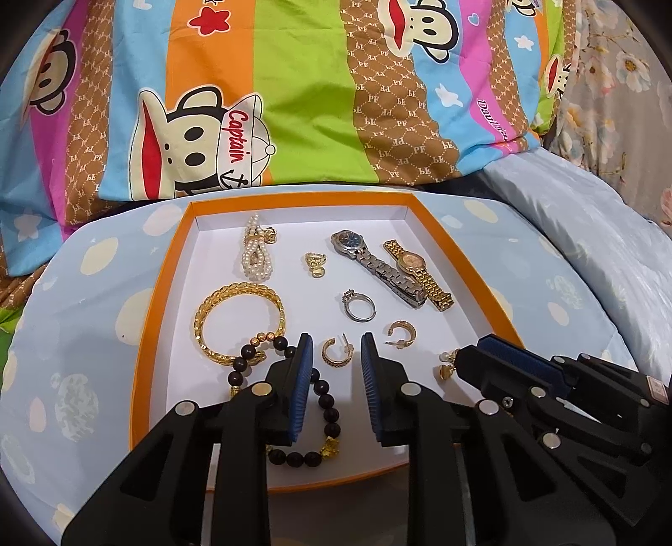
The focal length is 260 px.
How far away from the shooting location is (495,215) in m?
0.29

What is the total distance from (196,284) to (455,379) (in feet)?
0.60

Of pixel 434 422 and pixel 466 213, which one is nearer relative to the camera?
pixel 434 422

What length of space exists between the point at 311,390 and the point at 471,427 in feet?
0.28

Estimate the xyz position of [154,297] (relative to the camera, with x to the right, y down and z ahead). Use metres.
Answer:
(-0.103, 0.014, 0.121)

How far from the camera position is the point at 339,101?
322 millimetres

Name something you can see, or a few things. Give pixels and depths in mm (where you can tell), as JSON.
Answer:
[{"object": "pale blue pillow", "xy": [588, 235]}, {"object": "gold charm", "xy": [314, 263], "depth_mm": 191}, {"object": "gold watch", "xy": [416, 269], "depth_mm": 193}, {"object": "gold bangle", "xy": [237, 321]}, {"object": "pearl bracelet", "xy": [255, 254]}, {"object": "colourful striped cartoon-monkey quilt", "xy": [294, 97], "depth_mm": 300}]

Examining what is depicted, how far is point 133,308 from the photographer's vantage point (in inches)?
5.70

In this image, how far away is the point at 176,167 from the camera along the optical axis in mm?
266

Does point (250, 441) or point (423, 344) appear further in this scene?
point (423, 344)

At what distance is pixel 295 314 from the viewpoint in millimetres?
161

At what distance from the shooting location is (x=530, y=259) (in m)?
0.23

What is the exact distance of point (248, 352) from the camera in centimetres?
12.3

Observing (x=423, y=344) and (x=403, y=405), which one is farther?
(x=423, y=344)

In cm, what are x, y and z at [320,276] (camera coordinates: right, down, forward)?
(-1.1, 0.3, 18.5)

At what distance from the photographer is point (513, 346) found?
10.5 cm

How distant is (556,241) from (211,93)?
514mm

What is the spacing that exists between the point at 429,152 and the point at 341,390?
34.5 centimetres
